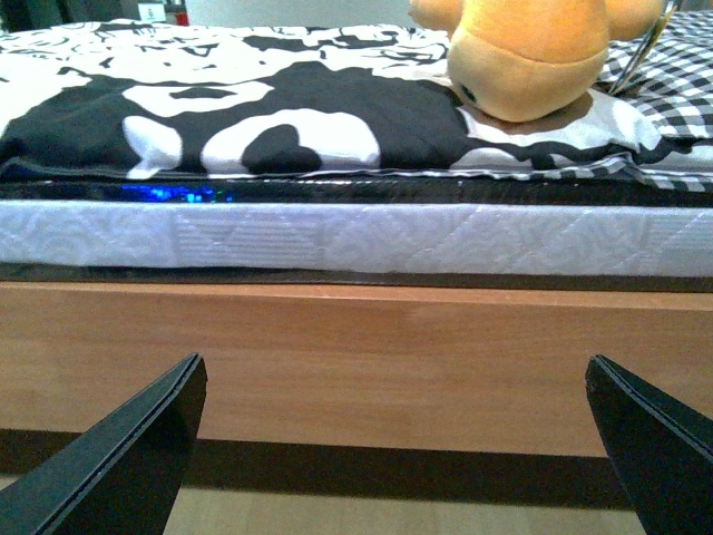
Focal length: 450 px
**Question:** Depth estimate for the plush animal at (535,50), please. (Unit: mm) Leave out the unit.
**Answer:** 285

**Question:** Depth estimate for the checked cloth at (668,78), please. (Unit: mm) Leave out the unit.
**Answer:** 354

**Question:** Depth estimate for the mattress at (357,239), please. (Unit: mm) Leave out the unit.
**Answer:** 315

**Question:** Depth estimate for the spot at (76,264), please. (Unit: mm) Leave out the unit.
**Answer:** 332

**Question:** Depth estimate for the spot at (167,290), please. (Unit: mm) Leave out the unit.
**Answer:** 324

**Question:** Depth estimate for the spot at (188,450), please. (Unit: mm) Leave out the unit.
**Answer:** 90

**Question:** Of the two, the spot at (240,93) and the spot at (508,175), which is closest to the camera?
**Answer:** spot at (508,175)

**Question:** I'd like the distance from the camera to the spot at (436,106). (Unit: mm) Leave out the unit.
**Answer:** 332

